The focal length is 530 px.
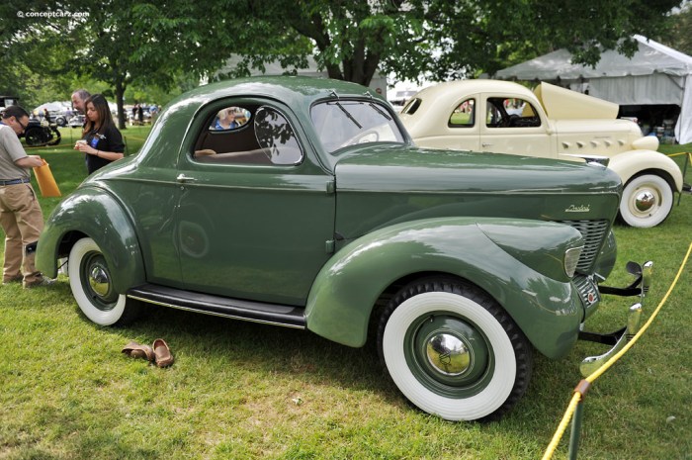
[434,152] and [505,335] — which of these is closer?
[505,335]

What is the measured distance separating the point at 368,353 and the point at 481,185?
146 centimetres

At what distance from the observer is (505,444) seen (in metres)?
2.70

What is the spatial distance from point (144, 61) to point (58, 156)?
31.3 ft

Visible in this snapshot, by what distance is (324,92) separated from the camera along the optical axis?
364 centimetres

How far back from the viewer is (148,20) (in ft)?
30.9

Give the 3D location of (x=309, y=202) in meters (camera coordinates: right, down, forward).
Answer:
(-0.22, -0.17, 3.28)

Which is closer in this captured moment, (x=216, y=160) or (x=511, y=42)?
(x=216, y=160)

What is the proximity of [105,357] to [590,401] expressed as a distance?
3194 mm

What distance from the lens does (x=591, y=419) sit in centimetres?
293

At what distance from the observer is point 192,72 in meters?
10.4

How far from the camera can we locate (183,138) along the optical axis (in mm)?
3697

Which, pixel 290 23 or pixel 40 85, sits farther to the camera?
pixel 40 85

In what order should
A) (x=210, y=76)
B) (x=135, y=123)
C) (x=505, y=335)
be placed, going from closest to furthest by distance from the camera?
(x=505, y=335) → (x=210, y=76) → (x=135, y=123)

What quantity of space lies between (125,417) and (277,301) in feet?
3.64

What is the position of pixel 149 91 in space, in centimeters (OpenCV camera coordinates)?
(-1548, -1092, 4172)

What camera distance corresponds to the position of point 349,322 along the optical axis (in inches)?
118

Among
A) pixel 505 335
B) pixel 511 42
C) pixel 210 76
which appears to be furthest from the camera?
pixel 511 42

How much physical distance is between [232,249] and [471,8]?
11900mm

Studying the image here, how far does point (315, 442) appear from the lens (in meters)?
2.78

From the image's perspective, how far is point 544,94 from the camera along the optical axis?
27.5 feet

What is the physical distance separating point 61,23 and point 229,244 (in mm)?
13755

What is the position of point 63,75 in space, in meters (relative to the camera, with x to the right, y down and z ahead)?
(-10.44, -5.70, 19.56)
